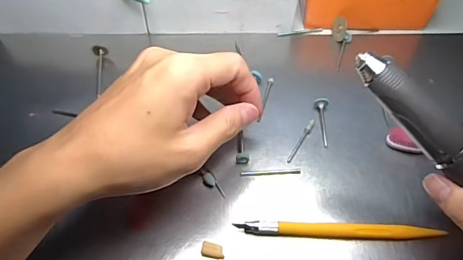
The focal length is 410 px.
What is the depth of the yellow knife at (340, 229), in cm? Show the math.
Edges: (232, 225), (446, 233)
Actual size across the view ~ 14.2 cm
Size in the image = sqrt((446 - 232)**2 + (233 - 225)**2) = 214 px
Depth = focal length * actual size / size in the image = 410 * 14.2 / 214 = 27.2 cm
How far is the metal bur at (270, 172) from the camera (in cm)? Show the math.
Edges: (240, 174), (301, 170)
Actual size across the view ~ 4.4 cm
Size in the image = sqrt((301 - 240)**2 + (174 - 170)**2) = 61 px
Depth = focal length * actual size / size in the image = 410 * 4.4 / 61 = 29.6 cm
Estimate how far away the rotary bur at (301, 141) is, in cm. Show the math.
Edges: (314, 120), (286, 162)
Actual size across the view ~ 3.9 cm
Size in the image = sqrt((314 - 286)**2 + (162 - 120)**2) = 50 px
Depth = focal length * actual size / size in the image = 410 * 3.9 / 50 = 32.0 cm
